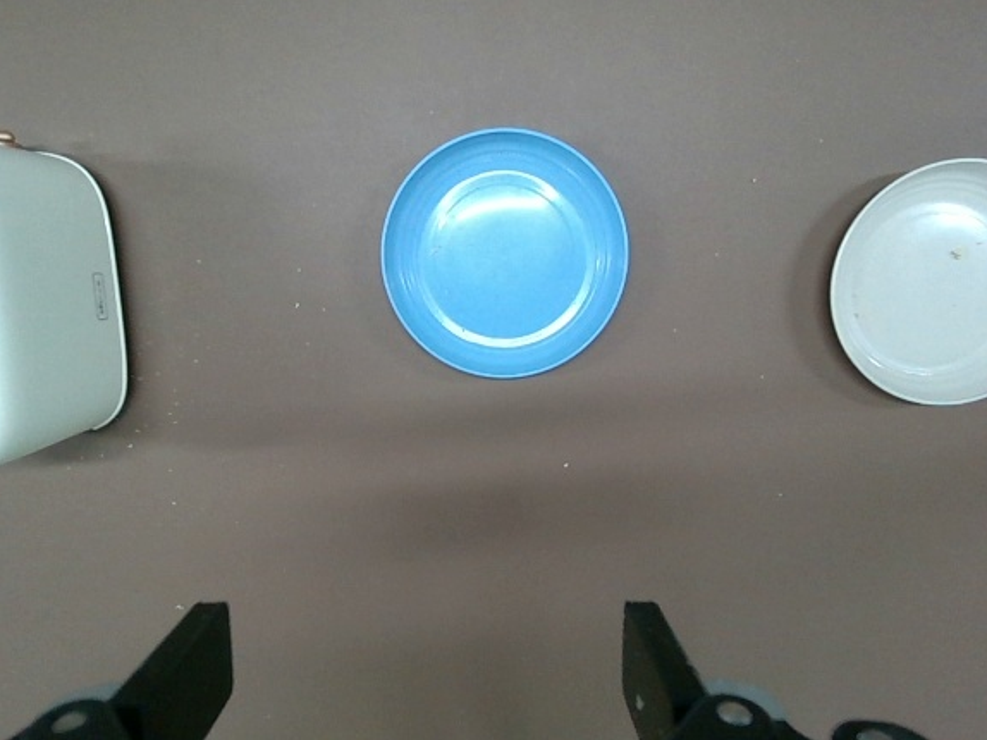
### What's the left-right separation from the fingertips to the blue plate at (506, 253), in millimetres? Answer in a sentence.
The TCP must translate sideways to align with the blue plate at (506, 253), by 38 mm right.

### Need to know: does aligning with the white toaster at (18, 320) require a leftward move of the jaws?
Yes

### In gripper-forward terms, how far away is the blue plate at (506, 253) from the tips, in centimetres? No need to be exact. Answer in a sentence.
Along where the gripper points, the separation between its tips and the blue plate at (506, 253) is 40 cm.

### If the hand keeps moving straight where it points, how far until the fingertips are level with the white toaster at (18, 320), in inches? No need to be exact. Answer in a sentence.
Depth-wise, along the approach, the white toaster at (18, 320) lies in front of the fingers by 11 in.

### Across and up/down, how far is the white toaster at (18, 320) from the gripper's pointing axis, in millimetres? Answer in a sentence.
The sideways and vertical offset from the gripper's axis to the white toaster at (18, 320) is 289 mm left and 66 mm up.

